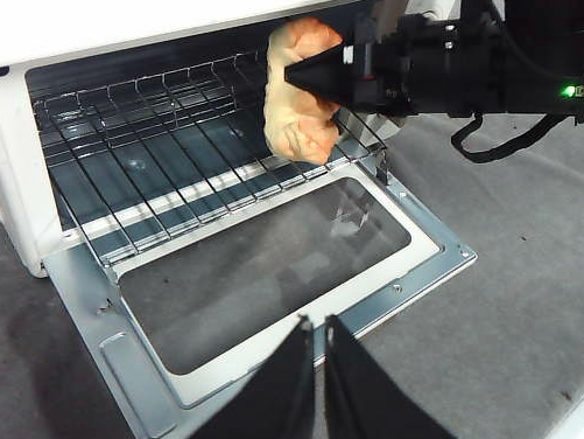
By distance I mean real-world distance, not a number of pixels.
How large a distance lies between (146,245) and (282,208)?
143mm

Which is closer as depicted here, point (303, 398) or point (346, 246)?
point (303, 398)

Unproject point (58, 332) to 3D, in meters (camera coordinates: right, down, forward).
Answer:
(-0.162, 0.078, 0.383)

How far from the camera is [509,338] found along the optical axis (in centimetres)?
44.2

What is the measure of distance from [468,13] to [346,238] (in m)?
0.229

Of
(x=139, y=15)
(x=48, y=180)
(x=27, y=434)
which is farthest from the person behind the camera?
(x=27, y=434)

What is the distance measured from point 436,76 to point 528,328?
0.250 m

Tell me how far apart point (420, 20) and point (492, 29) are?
4.9 cm

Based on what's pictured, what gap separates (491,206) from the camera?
1.778 ft

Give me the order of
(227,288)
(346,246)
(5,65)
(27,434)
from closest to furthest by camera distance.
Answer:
(5,65) → (27,434) → (227,288) → (346,246)

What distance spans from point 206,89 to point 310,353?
46.3cm

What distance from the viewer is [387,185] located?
1.695 feet

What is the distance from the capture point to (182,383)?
0.332m

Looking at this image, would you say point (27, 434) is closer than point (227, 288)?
Yes

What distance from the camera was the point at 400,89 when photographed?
13.61 inches

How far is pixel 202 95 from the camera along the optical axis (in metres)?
0.522

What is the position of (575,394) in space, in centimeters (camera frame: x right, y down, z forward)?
(22.7, 14.0, 41.9)

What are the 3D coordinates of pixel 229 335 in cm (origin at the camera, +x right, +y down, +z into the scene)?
(-4.7, 8.7, 40.1)

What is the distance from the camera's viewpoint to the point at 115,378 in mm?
326

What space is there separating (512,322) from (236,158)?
0.283 meters

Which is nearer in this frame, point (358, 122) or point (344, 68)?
point (344, 68)

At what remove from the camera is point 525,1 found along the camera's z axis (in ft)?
0.901

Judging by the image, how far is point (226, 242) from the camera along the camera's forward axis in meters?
0.456
